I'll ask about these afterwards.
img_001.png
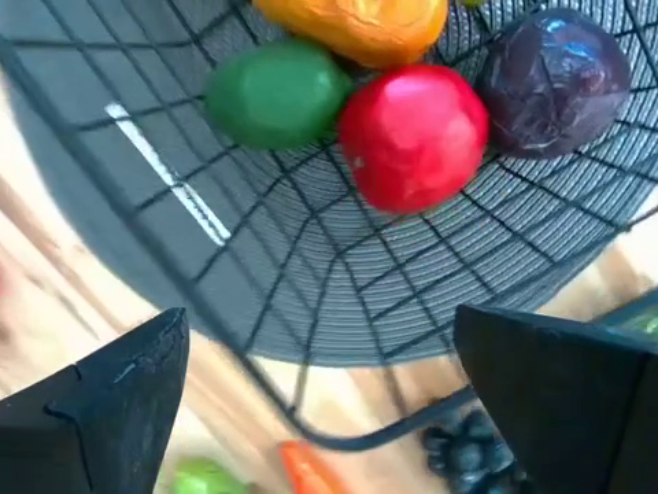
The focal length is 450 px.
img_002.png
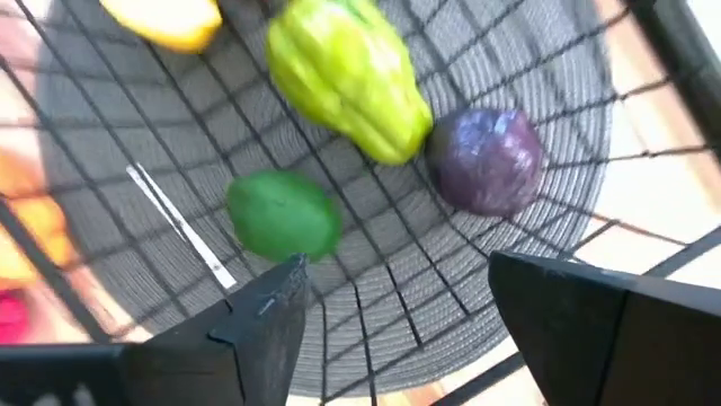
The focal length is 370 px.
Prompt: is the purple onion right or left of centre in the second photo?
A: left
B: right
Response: B: right

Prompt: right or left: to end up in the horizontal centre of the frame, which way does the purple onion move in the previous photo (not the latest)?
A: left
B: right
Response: A: left

